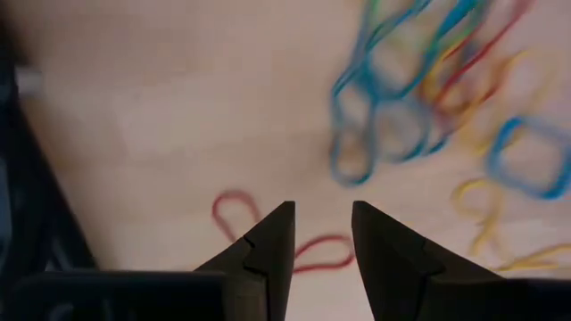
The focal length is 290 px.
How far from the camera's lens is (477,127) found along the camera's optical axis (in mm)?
186

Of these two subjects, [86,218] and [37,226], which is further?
[86,218]

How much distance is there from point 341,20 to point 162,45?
10.7 cm

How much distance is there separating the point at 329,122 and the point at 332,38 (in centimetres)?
5.0

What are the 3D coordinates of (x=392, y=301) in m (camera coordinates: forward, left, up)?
(0.072, -0.026, -0.034)

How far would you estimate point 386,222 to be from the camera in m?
0.086

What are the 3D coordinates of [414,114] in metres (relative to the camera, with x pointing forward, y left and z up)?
(0.184, -0.081, 0.031)

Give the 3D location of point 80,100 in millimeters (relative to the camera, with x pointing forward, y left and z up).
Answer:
(185, 134, 41)

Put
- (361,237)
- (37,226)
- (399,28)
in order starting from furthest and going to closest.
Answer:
1. (37,226)
2. (399,28)
3. (361,237)

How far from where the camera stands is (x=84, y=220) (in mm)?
216

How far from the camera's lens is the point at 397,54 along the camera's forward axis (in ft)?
0.562

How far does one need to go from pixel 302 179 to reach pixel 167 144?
0.095 meters

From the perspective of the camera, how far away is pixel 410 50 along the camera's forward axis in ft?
0.558

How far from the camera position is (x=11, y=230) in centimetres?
17.6

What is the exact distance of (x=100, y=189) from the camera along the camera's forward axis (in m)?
0.207

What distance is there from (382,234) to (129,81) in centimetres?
17.7

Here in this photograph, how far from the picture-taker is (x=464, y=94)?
17.8 centimetres

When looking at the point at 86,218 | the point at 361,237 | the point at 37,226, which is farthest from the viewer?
the point at 86,218

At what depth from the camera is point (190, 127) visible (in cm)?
18.9

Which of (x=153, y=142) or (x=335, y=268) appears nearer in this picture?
(x=153, y=142)

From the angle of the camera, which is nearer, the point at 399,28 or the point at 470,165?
the point at 399,28

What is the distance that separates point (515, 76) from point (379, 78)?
8.3 centimetres

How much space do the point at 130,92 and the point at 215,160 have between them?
6.8cm
